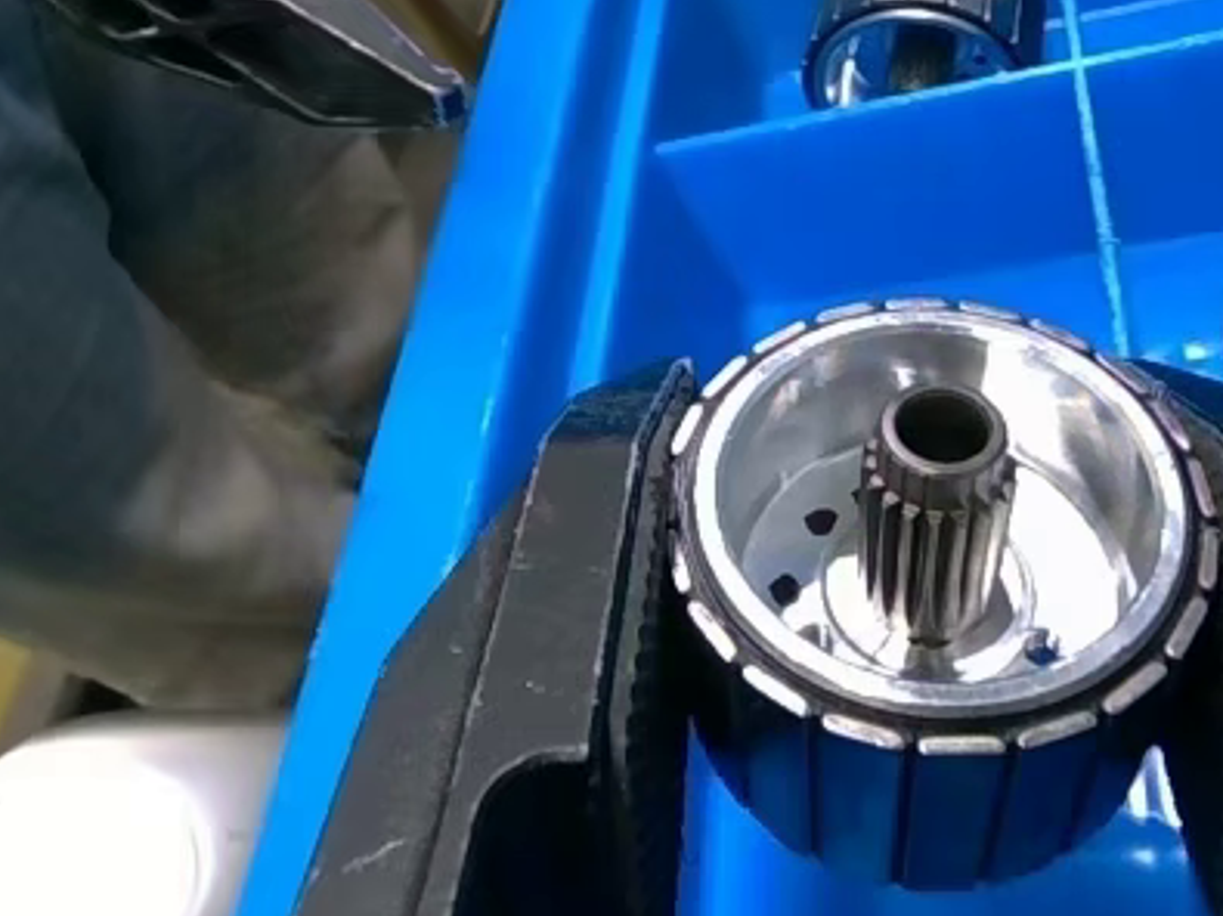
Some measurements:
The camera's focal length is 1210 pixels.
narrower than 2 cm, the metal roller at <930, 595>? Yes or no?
no
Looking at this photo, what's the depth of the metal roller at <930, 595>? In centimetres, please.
7
